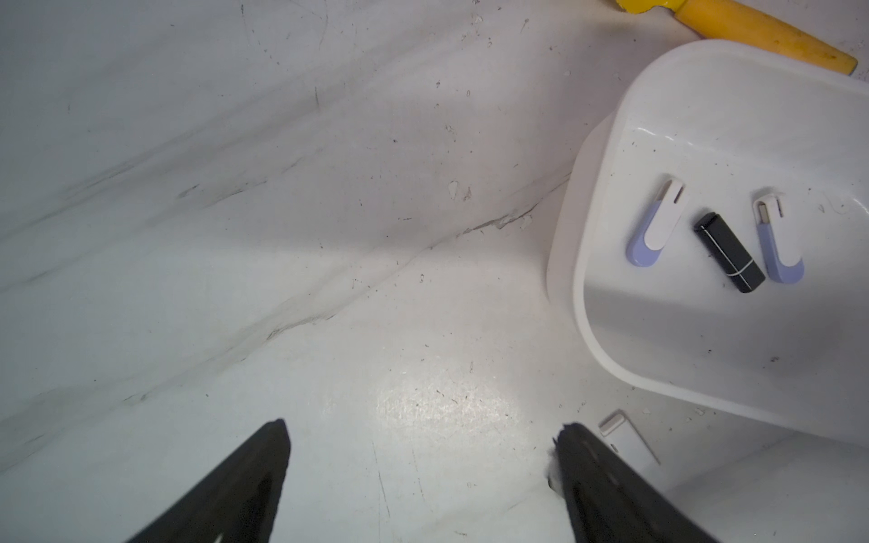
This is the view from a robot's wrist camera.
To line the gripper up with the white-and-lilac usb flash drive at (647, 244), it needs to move 14.7 centimetres to the right.
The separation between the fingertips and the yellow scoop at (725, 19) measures 29.3 centimetres.
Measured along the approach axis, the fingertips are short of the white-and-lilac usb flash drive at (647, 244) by 12.7 centimetres.
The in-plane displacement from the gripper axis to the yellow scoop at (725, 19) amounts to 19.0 centimetres to the right and 13.3 centimetres up.
